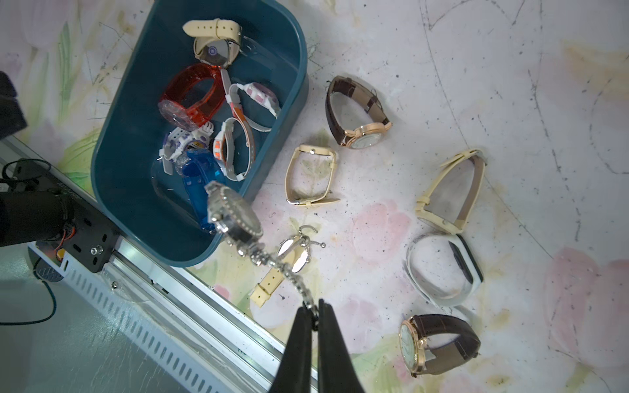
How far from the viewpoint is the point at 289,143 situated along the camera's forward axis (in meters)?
0.253

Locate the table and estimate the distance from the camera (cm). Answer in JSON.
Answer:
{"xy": [442, 85], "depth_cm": 21.9}

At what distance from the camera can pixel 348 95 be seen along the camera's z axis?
232mm

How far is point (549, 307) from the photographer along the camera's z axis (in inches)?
8.16

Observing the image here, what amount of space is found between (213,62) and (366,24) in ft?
0.567

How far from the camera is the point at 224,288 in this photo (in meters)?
0.277

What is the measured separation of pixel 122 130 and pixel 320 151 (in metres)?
0.213

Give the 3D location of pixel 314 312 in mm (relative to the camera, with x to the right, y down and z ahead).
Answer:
(1, 45, 89)

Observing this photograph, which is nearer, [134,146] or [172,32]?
[172,32]

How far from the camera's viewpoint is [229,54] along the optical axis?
0.820ft

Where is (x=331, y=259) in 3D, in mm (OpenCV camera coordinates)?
(23, 71, 248)

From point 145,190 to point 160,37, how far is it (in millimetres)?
160

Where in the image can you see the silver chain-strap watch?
(235, 214)

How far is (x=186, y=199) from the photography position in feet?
0.917

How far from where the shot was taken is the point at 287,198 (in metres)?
0.240

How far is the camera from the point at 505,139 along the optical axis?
209mm

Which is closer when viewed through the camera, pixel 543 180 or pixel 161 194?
pixel 543 180

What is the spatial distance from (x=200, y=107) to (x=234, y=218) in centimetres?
18.9

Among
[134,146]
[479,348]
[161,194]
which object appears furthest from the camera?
[161,194]
